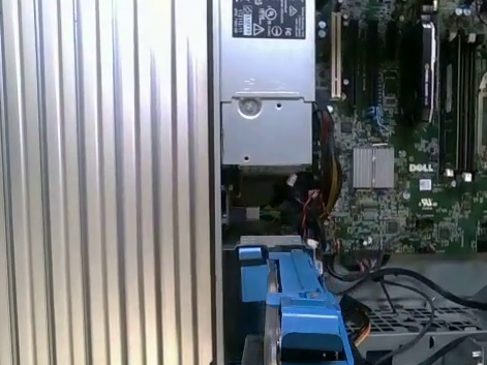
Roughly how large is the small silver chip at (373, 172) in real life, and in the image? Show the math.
Physical size ≈ 4.3 cm
Opposite edges: (373, 147), (373, 188)
Size in the image = 188 − 147 = 41 px
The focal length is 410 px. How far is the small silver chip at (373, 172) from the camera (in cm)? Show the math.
Depth = focal length × physical size ÷ size in the image = 410 × 4.3 ÷ 41 = 43.0 cm
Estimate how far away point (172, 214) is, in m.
0.443
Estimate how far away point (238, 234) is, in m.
0.309
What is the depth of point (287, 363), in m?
0.116
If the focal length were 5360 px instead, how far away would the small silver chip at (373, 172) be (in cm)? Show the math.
Depth = focal length × physical size ÷ size in the image = 5360 × 4.3 ÷ 41 = 562.1 cm
